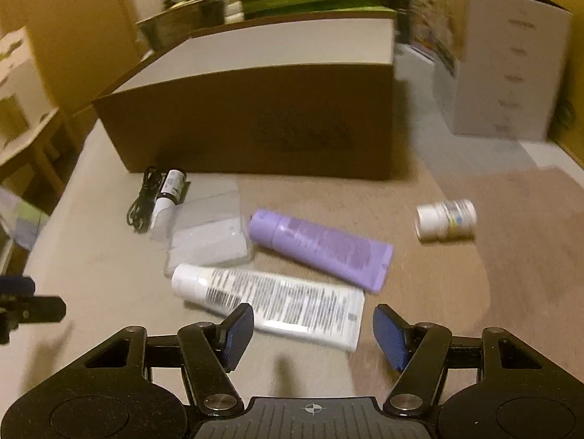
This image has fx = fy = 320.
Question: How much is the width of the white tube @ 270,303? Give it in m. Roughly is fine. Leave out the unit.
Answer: 0.04

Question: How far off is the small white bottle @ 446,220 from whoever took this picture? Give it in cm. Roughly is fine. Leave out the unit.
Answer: 23

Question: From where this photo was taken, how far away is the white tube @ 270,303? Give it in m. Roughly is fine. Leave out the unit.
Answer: 0.21

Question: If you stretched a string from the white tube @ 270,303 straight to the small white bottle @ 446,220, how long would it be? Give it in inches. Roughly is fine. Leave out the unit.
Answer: 6

